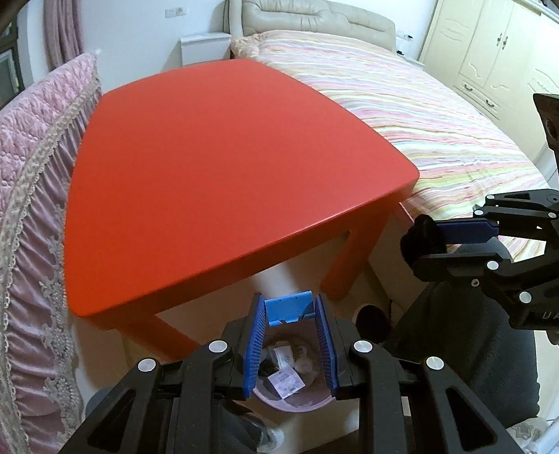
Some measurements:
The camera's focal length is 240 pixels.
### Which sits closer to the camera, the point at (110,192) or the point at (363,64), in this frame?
The point at (110,192)

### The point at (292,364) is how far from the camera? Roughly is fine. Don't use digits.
Fifty-one centimetres

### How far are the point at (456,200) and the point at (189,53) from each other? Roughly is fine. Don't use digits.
One hundred seventy-two centimetres

